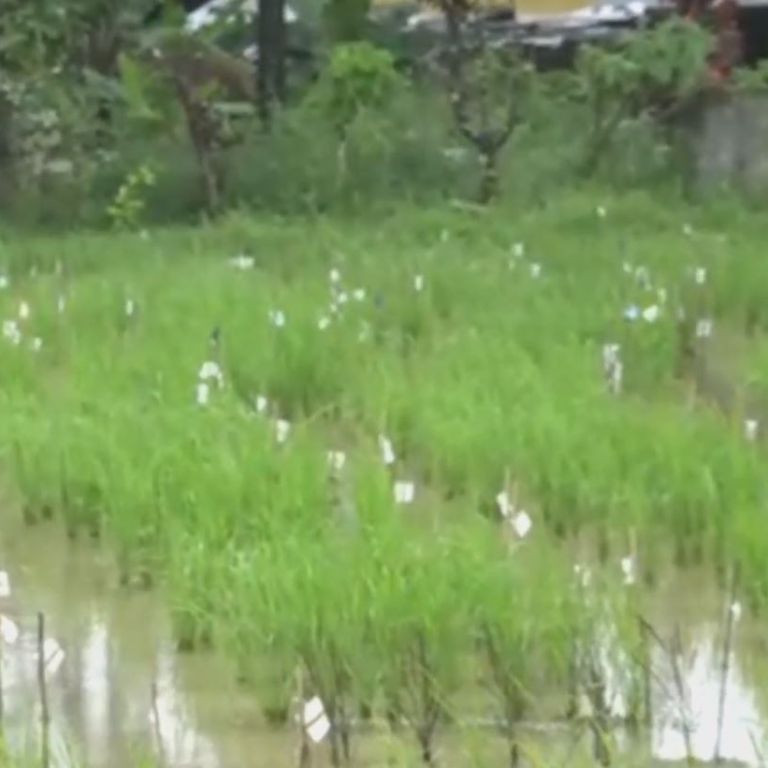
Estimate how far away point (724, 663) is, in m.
9.32
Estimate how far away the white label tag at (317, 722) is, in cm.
809.4
